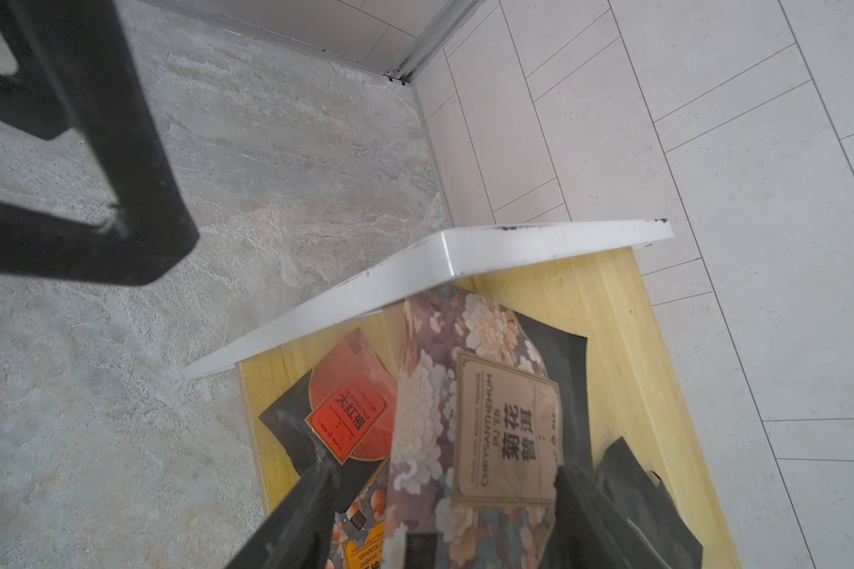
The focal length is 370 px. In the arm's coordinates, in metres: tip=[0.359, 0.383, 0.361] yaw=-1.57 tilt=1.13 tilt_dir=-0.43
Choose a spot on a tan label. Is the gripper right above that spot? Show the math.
Tan label: at (504, 434)
Going straight down, the gripper lands at: (445, 482)
Gap right in the image ≈ 0.016 m
Gap up in the image ≈ 0.011 m
Image right, in the arm's axes = (cos(yaw), sin(yaw)) = (cos(-1.57), sin(-1.57)) = (0.001, -1.000)
Image up, in the arm's axes = (-sin(yaw), cos(yaw)) = (1.000, 0.001)
Move = gap right × image right + gap up × image up = 0.016 × (0.001, -1.000) + 0.011 × (1.000, 0.001) = (0.011, -0.016) m
Target = tip + move = (0.359, 0.383) + (0.011, -0.016) = (0.370, 0.367) m
Distance to move = √(0.011² + (-0.016)²) = 0.019 m
Lined up (within 0.02 m)? 0.019 < 0.02, so yes
